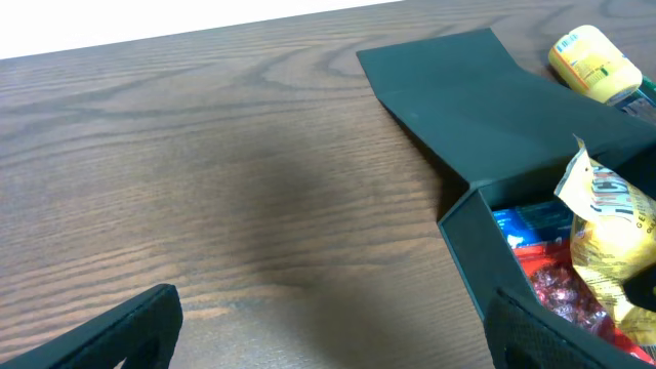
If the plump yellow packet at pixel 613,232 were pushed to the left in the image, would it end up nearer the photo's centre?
Yes
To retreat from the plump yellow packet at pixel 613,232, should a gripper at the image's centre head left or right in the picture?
Left
